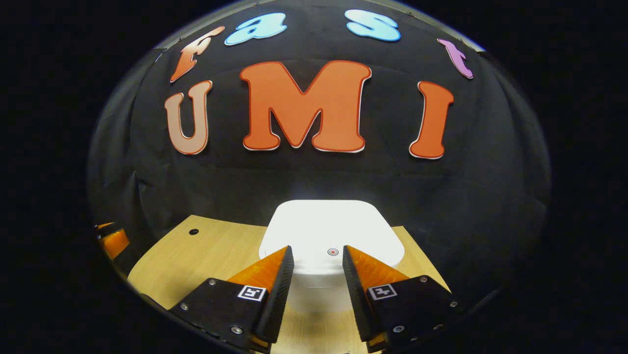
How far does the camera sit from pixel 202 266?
1.201 feet

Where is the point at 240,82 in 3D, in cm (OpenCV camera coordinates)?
(-20.2, -30.1, 30.5)

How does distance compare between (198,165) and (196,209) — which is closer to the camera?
(198,165)

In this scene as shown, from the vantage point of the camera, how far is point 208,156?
44.0 cm

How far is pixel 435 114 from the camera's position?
327 millimetres

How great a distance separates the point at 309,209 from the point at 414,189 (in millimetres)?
419

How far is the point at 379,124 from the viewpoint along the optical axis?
370mm

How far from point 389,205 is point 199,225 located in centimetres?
85.7

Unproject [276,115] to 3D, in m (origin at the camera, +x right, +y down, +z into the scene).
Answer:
(-0.099, -0.188, 0.358)

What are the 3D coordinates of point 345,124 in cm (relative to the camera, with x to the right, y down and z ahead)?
(7.6, -16.3, 36.9)

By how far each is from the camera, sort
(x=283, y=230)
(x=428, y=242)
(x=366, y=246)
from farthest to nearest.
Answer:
(x=428, y=242) > (x=283, y=230) > (x=366, y=246)

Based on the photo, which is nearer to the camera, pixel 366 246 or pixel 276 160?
pixel 366 246

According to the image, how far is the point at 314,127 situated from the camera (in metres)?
0.377

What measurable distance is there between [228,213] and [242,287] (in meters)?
0.638

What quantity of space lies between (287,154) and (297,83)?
0.729ft

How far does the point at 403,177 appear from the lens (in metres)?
0.462

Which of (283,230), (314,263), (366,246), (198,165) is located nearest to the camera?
(314,263)

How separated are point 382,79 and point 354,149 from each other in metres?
0.240

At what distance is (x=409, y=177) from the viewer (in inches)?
18.16

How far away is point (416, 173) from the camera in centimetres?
45.0

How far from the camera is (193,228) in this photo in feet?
1.812

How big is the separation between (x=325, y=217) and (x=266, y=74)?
15.84 inches
